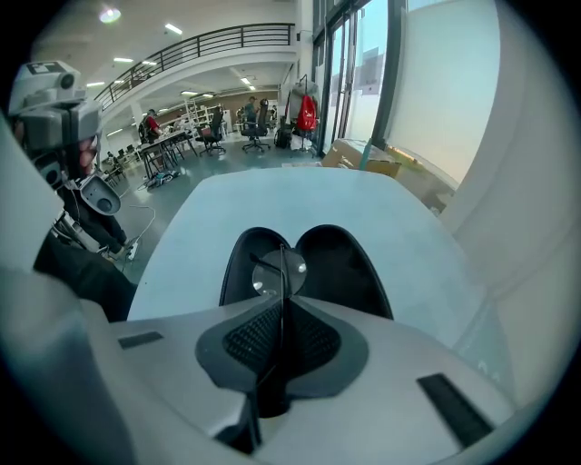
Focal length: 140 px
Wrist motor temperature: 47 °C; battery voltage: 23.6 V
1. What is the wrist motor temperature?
47 °C
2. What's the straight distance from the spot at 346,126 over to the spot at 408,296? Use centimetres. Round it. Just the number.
201
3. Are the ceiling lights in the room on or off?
The ceiling lights are on.
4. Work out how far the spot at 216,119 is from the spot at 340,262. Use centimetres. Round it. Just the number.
363
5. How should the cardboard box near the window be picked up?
Support it from underneath with a steady hold, and avoid squeezing hard enough to crush its sides.
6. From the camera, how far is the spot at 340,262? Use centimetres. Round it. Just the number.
14
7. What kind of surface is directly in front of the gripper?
It is a smooth, pale, light-bluish tabletop.
